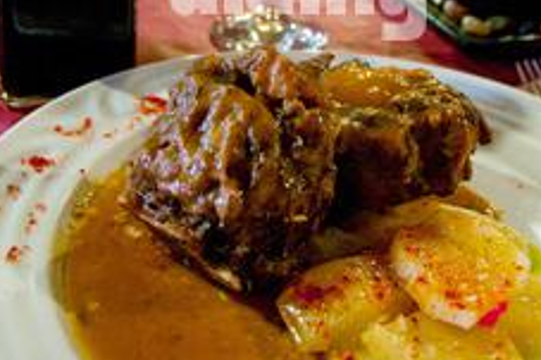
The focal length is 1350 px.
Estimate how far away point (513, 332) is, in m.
0.526
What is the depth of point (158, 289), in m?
0.546
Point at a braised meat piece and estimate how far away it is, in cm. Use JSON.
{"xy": [239, 168], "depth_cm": 54.6}
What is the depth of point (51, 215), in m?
0.573
